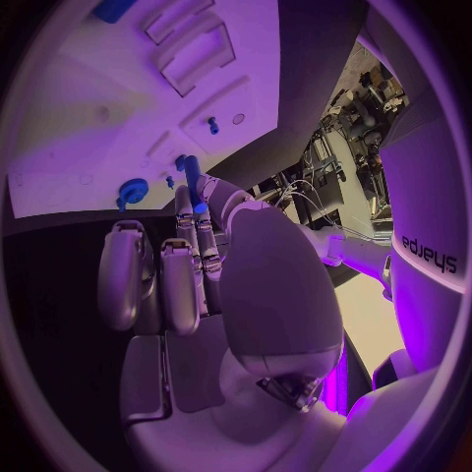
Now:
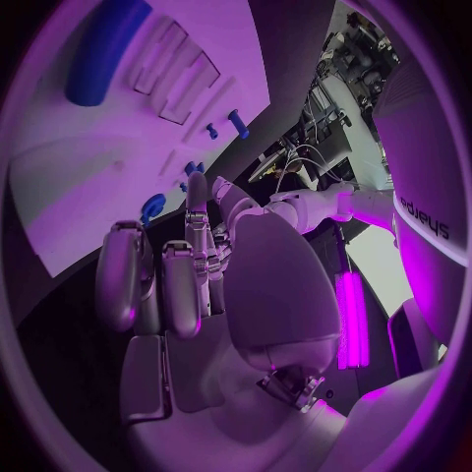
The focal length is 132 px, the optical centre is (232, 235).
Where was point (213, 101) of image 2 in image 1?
[222, 92]
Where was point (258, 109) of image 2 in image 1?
[264, 127]
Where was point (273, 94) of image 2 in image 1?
[282, 118]
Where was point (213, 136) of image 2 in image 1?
[214, 130]
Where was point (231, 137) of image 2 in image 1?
[231, 148]
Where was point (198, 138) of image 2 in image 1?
[197, 128]
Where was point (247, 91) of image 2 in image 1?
[257, 100]
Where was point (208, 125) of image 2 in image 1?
[211, 118]
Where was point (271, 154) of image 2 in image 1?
[266, 191]
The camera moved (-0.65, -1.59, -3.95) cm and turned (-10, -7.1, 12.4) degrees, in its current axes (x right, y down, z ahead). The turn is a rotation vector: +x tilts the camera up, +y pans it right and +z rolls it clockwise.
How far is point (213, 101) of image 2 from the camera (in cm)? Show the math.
Same point in image 1: (222, 92)
Lens distortion: small
Corrected for the turn = (222, 92) rotated by (10, 7.1, -12.4) degrees = (198, 39)
Disparity in y = 39 - 101 = -62 px
Pixels from centre = 39 - 235 = -196 px
Depth = (focal length * move down - pixels from centre * move ahead) / disparity = (132 * (-1.59) - (-196) * (-3.95)) / (-62) = (-209.88 - 774.2) / (-62) = -984.08 / (-62) = 15.9 cm
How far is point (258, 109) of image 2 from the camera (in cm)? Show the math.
Same point in image 1: (264, 127)
Lens distortion: too large to triangulate
Estimated depth ~ 24.5 cm
